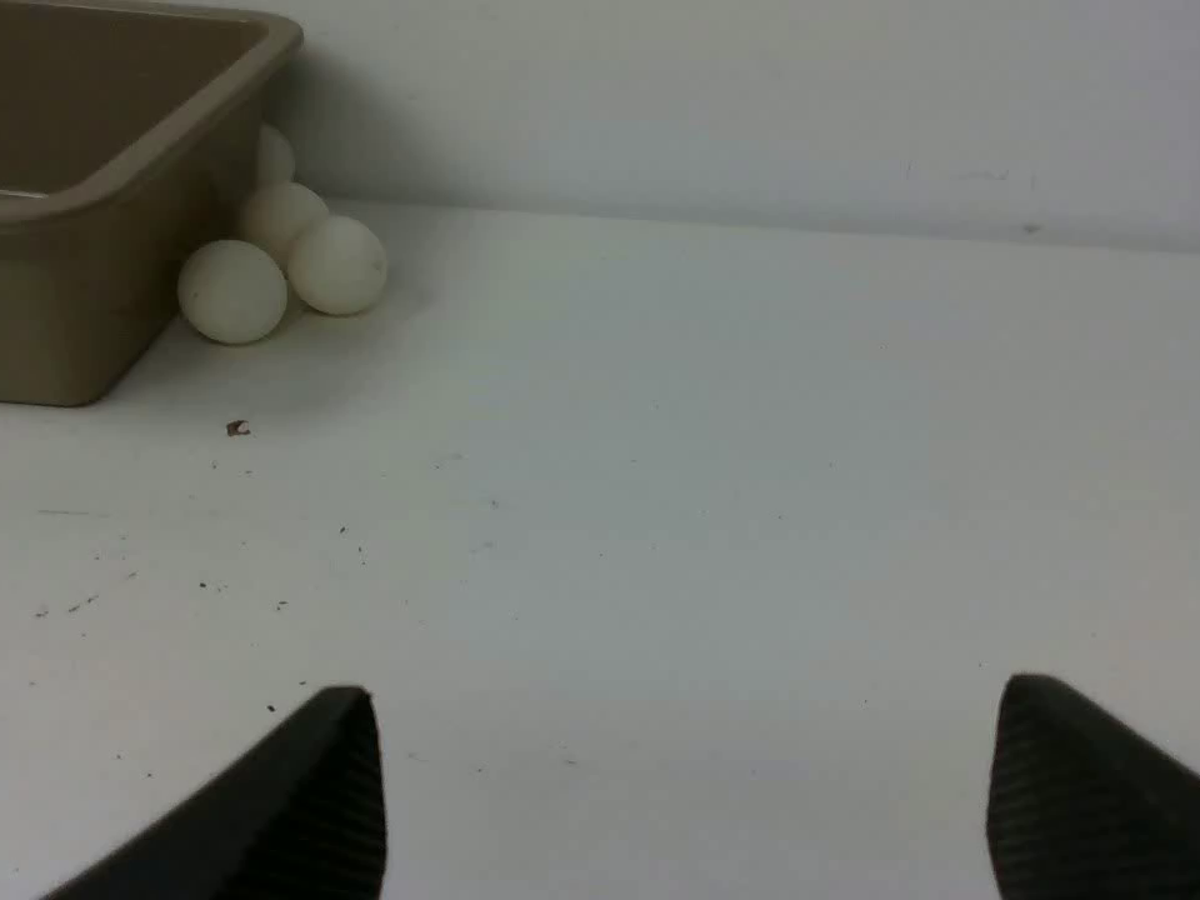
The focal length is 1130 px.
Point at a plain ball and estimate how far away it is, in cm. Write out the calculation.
Position in the image: (231, 279)
Edges: (232, 240), (232, 344)
Size in the image = 344 − 240 = 104 px
Actual size ≈ 4.1 cm
Distance from the camera = focal length × actual size / size in the image = 1130 × 4.1 / 104 = 44.5 cm
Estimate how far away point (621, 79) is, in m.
0.56
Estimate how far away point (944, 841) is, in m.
0.29
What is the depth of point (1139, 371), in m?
0.49
